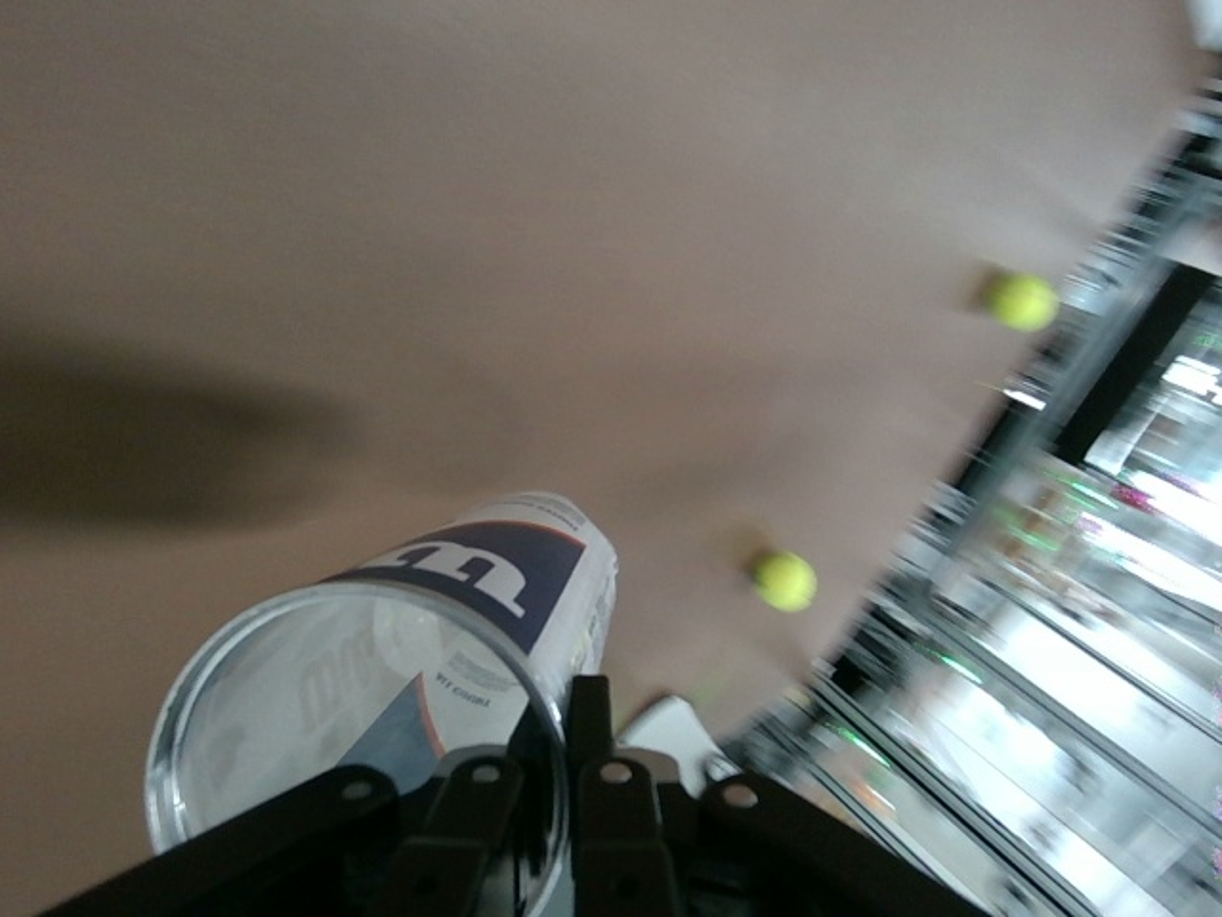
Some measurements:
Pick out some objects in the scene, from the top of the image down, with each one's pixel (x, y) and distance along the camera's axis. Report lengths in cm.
- yellow tennis ball: [1026, 302]; 91.0 cm
- yellow tennis ball: [785, 581]; 87.4 cm
- white object: [671, 726]; 91.5 cm

